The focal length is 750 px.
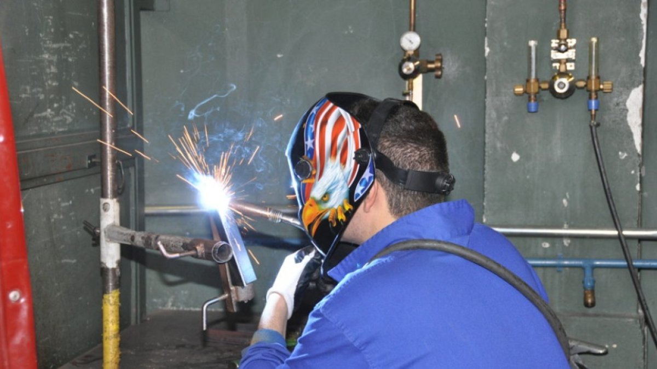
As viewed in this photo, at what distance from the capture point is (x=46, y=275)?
9.80 ft

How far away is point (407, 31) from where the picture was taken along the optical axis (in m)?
3.66

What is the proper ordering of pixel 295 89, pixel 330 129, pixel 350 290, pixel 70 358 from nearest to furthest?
pixel 350 290 < pixel 330 129 < pixel 70 358 < pixel 295 89

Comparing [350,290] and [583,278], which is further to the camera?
[583,278]

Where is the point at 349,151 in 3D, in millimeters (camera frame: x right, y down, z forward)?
(48, -79, 1758)

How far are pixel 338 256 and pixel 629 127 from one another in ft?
6.35

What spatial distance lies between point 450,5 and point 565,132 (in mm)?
824

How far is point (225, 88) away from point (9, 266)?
101 inches

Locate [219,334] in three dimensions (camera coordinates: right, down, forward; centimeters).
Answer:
(-51, 71, 351)

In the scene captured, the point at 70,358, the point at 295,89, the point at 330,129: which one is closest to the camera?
the point at 330,129

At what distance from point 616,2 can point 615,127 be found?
1.83 ft

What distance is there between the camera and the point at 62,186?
3.08 metres

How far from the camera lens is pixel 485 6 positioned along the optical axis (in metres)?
3.60

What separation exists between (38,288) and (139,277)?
94 cm

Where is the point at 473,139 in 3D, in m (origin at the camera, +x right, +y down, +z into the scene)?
(0.72, -0.22, 3.69)

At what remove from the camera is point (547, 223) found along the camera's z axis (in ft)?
11.4

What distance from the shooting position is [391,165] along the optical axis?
1.70 metres

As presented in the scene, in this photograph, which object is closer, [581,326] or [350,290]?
[350,290]

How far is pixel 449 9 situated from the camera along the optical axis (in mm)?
3627

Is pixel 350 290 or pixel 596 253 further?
pixel 596 253

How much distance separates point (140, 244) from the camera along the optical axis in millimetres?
2084

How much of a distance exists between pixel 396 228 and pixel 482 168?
221 cm

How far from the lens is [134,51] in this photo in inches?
148
